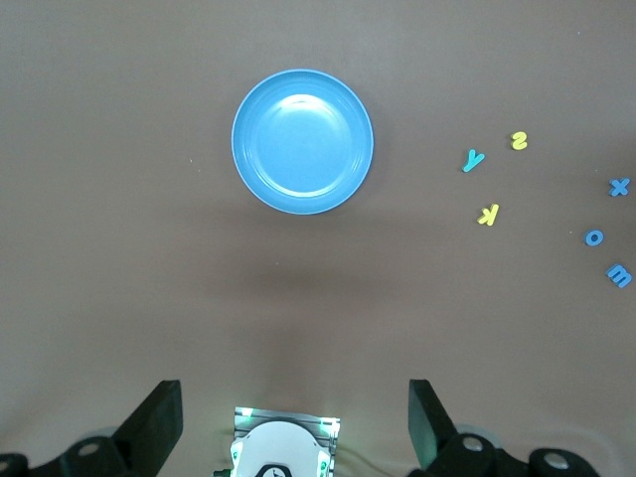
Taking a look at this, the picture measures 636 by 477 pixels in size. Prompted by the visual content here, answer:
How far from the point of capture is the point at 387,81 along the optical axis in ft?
1.735

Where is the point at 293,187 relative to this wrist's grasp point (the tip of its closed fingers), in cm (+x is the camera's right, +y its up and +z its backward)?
(-3.0, 14.4, -40.3)

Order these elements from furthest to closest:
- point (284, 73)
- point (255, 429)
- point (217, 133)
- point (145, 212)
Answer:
point (255, 429) > point (145, 212) > point (217, 133) > point (284, 73)

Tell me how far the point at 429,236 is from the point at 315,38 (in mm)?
327

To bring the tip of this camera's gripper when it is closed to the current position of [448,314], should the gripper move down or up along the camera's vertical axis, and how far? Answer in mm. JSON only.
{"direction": "down", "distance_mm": 56}

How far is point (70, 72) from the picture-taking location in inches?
21.06

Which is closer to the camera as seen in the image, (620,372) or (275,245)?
(275,245)

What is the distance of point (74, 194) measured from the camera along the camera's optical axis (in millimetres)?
588

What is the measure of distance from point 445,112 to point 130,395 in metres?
0.716

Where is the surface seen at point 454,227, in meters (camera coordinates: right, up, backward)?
(0.204, 0.024, -0.588)

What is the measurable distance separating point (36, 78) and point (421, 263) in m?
0.624

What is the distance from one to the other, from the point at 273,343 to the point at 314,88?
0.411m

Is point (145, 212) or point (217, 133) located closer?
point (217, 133)

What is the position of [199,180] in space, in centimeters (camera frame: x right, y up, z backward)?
(-18.3, 9.4, -57.6)

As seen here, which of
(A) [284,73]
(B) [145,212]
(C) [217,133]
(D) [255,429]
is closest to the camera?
(A) [284,73]

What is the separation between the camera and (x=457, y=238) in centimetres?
59.3

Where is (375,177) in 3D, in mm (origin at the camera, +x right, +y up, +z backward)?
(80, 97, -569)

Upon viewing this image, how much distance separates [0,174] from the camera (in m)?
0.581

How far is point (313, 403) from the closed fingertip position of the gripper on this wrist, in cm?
57.5

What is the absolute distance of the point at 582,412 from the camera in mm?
684

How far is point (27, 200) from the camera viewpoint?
1.944 feet

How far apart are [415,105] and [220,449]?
0.700m

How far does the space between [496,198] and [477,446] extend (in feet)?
1.754

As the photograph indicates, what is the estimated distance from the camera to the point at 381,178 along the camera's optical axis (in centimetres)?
56.9

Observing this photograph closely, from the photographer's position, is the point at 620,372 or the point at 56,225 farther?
the point at 620,372

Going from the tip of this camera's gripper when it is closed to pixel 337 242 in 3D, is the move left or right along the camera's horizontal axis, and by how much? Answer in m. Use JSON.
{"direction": "right", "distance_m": 0.036}

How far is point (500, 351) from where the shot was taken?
2.134 feet
